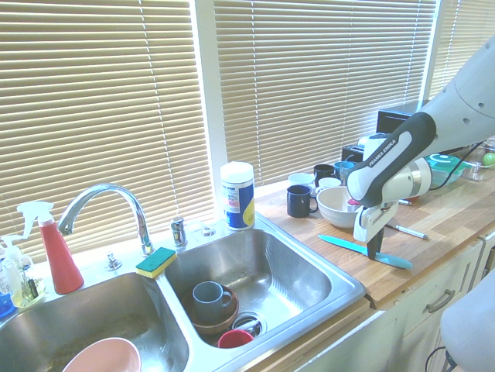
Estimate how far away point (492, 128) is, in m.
0.456
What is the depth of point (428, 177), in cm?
64.7
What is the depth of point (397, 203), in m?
0.860
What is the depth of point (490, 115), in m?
0.440
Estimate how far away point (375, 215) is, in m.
0.766
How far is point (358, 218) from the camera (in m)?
0.743
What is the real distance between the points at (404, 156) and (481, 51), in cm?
18.2
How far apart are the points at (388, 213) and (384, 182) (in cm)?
27.0
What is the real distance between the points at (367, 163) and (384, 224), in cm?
27.8
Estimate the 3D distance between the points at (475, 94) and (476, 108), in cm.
2.2
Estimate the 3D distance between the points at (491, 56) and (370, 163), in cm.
25.5
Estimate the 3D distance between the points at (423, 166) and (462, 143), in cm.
16.0
